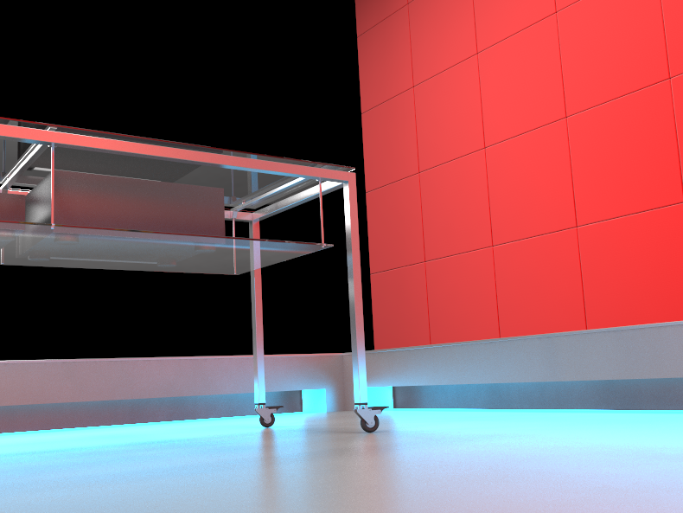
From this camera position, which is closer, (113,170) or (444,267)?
(113,170)

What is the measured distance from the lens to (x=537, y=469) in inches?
42.2

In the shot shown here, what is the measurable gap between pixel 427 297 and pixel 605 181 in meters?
1.22

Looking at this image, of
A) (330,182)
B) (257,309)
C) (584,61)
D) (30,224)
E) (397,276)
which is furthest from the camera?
(397,276)

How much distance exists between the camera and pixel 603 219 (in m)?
3.28

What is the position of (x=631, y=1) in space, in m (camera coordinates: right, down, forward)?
(1.20, -1.06, 3.23)

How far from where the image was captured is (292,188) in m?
2.20

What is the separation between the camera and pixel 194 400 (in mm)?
3183

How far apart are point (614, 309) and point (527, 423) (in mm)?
1369

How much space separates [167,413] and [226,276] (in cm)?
108

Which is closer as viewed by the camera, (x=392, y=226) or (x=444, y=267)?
(x=444, y=267)

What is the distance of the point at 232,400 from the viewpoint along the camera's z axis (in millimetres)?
3283

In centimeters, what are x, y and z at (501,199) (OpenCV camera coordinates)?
(78, -28, 377)

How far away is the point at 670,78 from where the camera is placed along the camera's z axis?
3075mm

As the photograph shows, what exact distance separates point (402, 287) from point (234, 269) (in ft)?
7.11

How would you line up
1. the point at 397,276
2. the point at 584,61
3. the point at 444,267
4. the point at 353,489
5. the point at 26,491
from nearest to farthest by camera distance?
the point at 353,489 → the point at 26,491 → the point at 584,61 → the point at 444,267 → the point at 397,276

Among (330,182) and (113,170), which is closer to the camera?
(113,170)

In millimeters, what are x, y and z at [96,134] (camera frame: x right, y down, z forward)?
(-532, -265, 1652)

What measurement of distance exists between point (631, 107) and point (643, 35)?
29 centimetres

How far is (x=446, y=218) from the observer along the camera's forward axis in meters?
4.07

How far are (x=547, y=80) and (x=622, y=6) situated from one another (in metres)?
0.45

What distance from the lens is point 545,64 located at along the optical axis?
3588mm

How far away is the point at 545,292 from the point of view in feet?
11.5
